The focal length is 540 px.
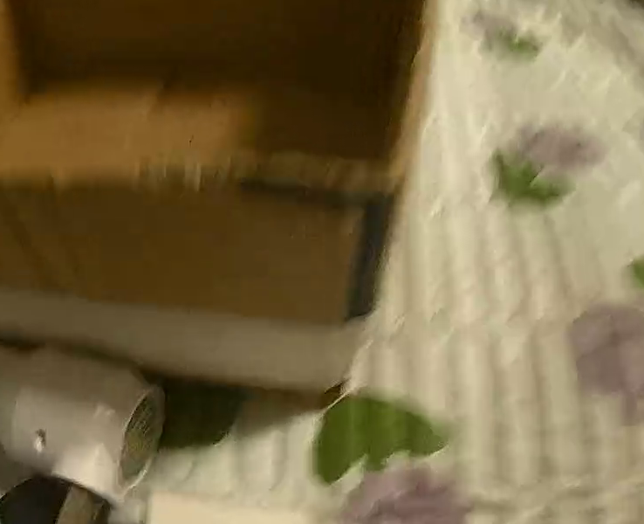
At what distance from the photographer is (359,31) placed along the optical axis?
25.4 centimetres

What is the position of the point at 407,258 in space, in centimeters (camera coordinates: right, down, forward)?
(3.4, -0.2, 21.6)

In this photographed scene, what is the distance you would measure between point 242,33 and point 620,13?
0.399m

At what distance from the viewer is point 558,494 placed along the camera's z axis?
0.143 meters

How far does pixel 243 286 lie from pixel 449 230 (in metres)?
0.127

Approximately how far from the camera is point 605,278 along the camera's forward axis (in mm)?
185

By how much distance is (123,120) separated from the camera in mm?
260

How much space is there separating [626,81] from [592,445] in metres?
0.256

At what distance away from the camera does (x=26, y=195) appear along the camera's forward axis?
9.9cm

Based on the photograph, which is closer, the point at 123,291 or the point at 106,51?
the point at 123,291

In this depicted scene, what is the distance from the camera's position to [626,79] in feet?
0.979

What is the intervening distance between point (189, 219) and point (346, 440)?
107 mm

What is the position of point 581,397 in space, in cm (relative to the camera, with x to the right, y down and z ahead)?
(8.7, 4.1, 16.0)

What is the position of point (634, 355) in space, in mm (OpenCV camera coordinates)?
(108, 26, 161)

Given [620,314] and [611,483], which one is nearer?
[611,483]

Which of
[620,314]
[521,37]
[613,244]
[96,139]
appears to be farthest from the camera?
[521,37]

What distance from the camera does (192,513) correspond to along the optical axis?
0.437 ft

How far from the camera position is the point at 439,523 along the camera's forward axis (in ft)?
0.493

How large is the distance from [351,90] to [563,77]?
0.136 metres

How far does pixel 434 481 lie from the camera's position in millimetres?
160

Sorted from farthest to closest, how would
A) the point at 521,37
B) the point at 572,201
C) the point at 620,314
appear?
the point at 521,37 → the point at 572,201 → the point at 620,314

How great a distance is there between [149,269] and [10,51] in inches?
9.05

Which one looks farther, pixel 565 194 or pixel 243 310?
pixel 565 194
